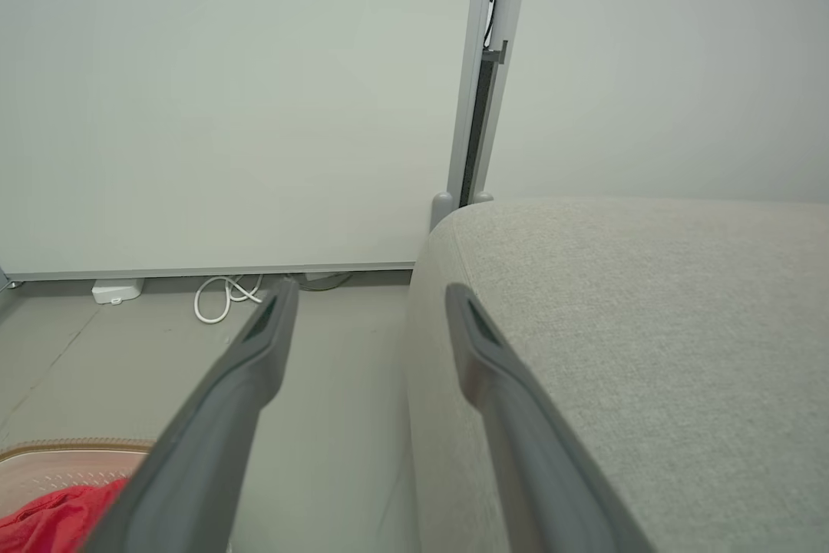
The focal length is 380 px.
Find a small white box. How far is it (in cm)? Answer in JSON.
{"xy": [113, 290], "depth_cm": 80.8}
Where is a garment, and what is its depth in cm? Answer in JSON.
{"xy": [48, 528], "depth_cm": 33.0}
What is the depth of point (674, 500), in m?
0.166
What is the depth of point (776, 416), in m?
0.188
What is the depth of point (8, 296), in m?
0.829
